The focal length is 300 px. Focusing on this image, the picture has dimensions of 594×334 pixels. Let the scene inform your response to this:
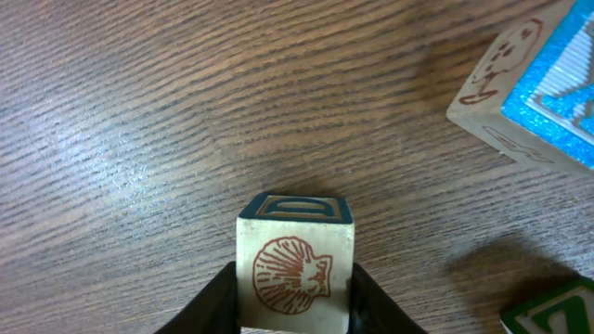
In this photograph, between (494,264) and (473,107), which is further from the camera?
(494,264)

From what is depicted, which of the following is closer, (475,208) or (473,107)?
(473,107)

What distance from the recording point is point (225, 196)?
0.106m

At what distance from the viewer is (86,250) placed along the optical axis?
0.376 feet

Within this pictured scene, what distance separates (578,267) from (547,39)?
0.079 m

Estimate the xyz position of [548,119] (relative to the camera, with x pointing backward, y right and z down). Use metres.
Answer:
(-0.064, 0.055, -0.010)

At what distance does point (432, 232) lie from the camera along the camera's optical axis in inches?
3.94

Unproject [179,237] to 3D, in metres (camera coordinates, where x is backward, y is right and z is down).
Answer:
(-0.110, -0.042, 0.026)

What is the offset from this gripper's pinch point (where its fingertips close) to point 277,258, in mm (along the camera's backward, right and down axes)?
(18, -4, -11)

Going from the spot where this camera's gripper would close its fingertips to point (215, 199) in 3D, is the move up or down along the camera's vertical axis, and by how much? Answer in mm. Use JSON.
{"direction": "up", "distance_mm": 23}

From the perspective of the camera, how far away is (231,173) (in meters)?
0.104

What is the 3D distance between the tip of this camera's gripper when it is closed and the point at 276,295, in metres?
0.018

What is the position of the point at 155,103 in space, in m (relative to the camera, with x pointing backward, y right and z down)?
(-0.104, -0.048, -0.022)

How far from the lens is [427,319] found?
10.4cm

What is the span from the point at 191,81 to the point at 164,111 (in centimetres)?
1.4

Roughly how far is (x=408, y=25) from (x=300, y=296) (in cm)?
8.5

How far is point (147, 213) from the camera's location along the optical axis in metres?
0.110

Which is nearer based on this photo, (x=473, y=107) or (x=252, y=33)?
(x=473, y=107)

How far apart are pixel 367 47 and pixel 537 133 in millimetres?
52

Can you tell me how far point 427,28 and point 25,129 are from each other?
14.5 cm

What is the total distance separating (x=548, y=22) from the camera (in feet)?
0.218

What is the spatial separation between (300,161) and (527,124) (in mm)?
61

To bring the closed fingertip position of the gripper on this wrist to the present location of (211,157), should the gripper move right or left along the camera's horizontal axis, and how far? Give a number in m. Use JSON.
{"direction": "left", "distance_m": 0.029}

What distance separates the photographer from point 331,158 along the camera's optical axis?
0.100 m

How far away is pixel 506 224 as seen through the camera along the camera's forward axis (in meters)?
0.097
